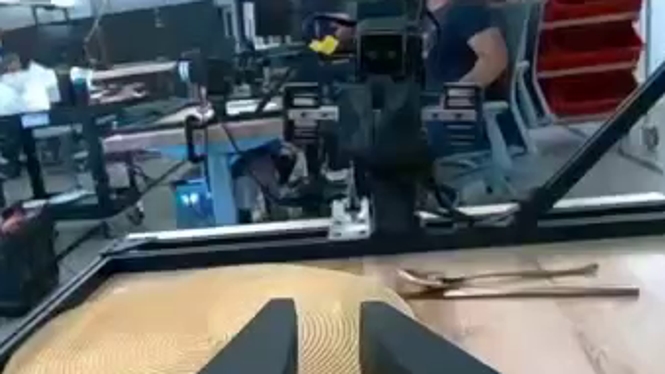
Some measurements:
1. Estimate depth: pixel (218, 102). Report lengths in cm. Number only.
237.0
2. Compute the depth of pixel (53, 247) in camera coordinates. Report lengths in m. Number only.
3.071
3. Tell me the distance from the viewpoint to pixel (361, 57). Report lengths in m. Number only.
0.617
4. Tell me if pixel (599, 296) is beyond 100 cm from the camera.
no
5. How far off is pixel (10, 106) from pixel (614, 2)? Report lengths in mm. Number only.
3886
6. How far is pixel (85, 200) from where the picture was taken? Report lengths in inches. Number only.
138.2
